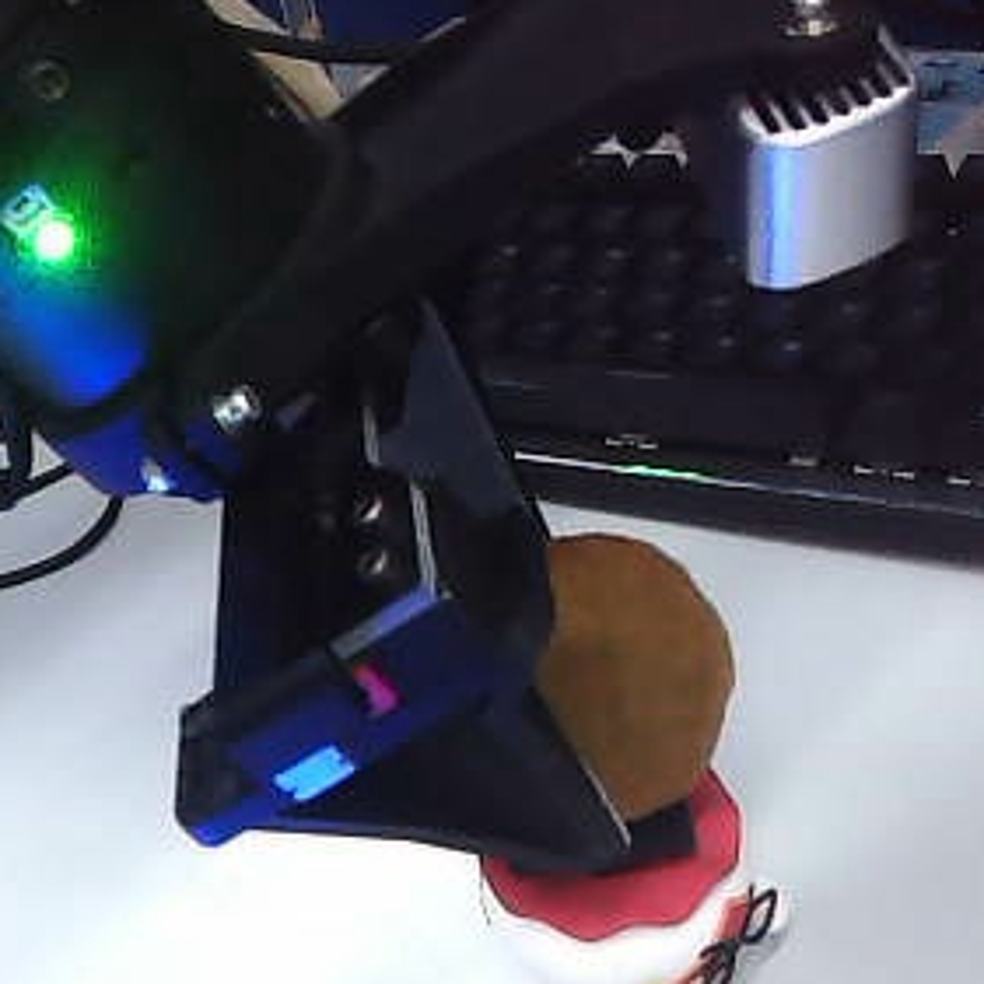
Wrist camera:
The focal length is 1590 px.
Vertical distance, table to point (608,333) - 38 mm.
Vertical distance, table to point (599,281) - 39 mm.
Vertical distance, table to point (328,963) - 0 mm.
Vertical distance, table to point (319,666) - 153 mm.
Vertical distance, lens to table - 278 mm.
